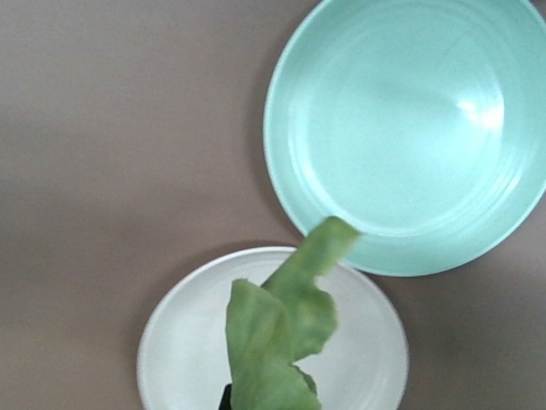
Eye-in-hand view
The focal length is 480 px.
Judging from the image, how far is the pale plate at pixel column 185, row 359 from the surface at column 542, row 298? (Use None if it's out of view.) -> around 27.6cm
Locate the lettuce and estimate the distance from the camera (centimetres). (Use None if it's out of view.) -> column 279, row 346, 13.3cm
Where along the depth axis is the surface at column 101, row 214, counting from the camera? -> around 33.4cm
